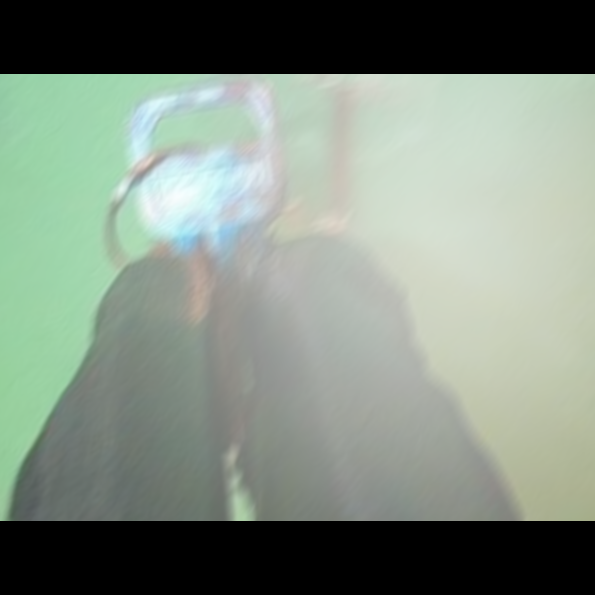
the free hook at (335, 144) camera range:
13cm
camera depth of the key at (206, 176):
10cm
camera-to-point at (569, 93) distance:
11cm
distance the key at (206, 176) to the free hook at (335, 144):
3cm
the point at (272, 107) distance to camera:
11cm
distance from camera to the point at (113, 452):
7cm
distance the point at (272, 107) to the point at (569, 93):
4cm
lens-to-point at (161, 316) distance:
8cm
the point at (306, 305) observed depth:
8cm
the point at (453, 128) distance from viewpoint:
12cm
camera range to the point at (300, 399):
8cm
